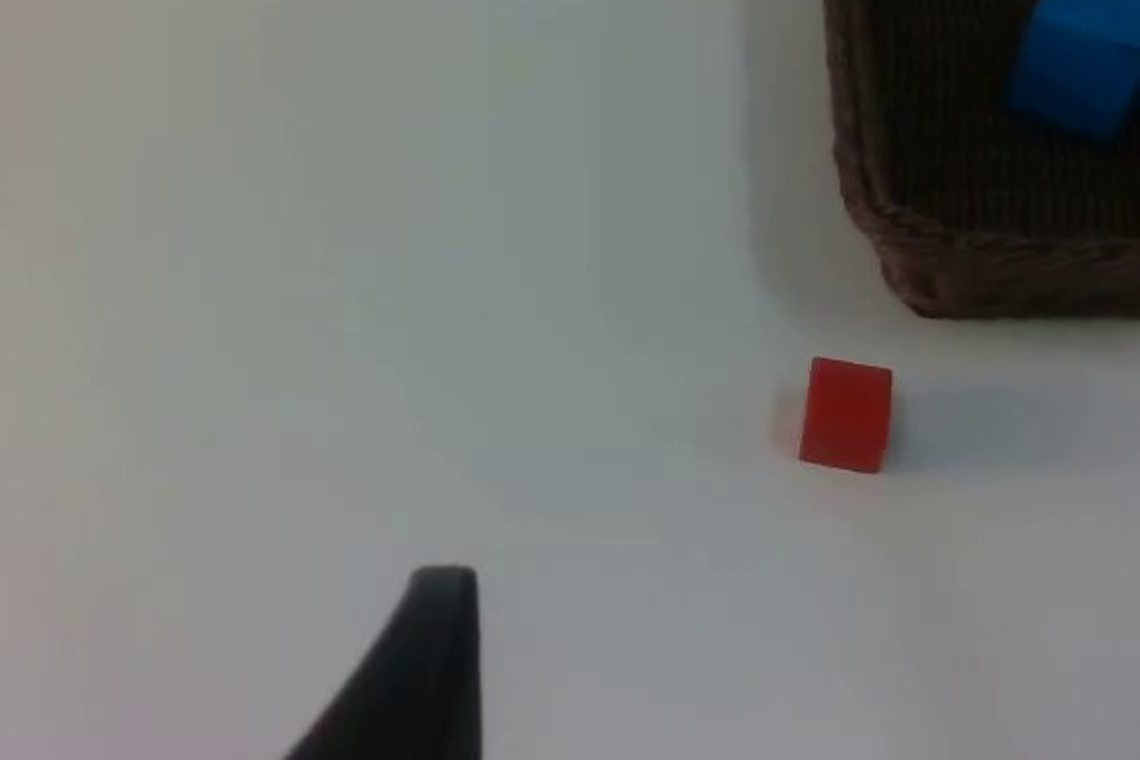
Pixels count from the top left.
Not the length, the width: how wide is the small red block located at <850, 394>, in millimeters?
roughly 29 mm
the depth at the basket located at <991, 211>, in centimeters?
roughly 52.0 cm
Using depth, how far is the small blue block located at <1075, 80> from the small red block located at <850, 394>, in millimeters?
roughly 188 mm
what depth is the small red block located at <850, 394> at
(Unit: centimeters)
roughly 44.3 cm
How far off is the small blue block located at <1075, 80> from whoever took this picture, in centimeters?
roughly 51.9 cm
